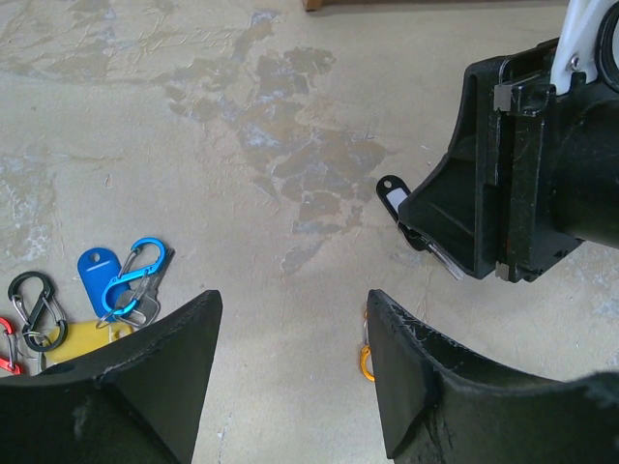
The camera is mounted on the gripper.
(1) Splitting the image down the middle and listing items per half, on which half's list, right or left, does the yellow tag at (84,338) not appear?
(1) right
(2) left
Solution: (1) right
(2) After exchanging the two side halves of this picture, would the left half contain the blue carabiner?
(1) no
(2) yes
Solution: (1) no
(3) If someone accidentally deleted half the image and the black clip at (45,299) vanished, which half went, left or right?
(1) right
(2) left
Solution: (2) left
